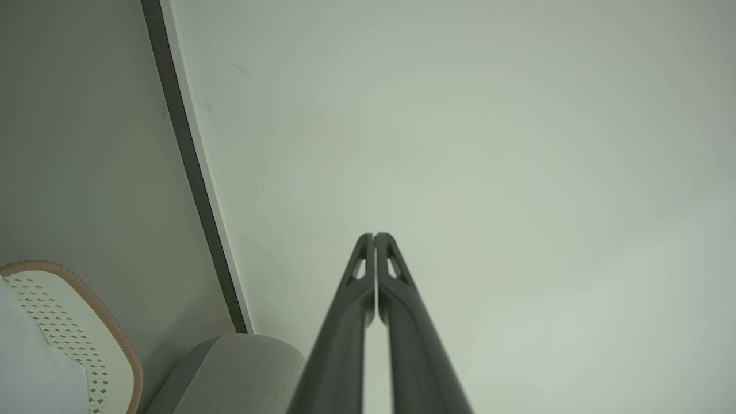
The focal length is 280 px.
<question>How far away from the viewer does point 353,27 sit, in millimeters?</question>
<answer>580 millimeters</answer>
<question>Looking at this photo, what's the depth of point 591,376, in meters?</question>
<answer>1.061 meters</answer>
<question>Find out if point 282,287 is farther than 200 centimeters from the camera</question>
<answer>No</answer>
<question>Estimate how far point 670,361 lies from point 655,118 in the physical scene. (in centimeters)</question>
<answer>101.2 centimeters</answer>
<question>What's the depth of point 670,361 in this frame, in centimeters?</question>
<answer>101.8 centimeters</answer>
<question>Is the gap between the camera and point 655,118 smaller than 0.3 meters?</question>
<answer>No</answer>
